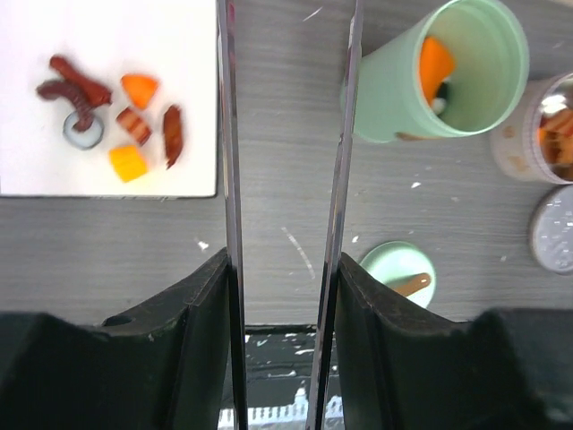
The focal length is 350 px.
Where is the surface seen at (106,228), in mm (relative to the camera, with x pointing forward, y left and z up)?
(384, 199, -13)

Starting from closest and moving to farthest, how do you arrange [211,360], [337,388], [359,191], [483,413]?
[483,413] < [211,360] < [359,191] < [337,388]

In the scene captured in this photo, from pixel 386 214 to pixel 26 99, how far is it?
41.4cm

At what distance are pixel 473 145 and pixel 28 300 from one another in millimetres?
570

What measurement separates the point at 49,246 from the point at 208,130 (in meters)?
0.21

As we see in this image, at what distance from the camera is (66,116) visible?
13.61 inches

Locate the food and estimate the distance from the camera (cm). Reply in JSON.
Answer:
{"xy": [136, 126], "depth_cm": 34.8}

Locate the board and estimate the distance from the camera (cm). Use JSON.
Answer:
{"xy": [180, 171], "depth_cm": 37.2}

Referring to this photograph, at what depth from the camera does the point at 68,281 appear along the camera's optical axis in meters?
0.39

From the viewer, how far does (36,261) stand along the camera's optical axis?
14.73 inches

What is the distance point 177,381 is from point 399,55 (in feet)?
0.97

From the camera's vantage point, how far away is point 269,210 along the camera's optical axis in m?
0.42

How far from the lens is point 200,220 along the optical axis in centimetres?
40.5

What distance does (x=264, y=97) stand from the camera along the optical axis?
15.66 inches

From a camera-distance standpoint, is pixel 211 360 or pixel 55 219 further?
pixel 55 219

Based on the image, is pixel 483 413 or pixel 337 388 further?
pixel 337 388

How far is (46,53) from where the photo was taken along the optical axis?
0.34 meters

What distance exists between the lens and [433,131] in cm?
29.6

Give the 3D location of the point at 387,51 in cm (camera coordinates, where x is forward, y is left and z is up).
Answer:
(31.6, -9.1, 15.0)
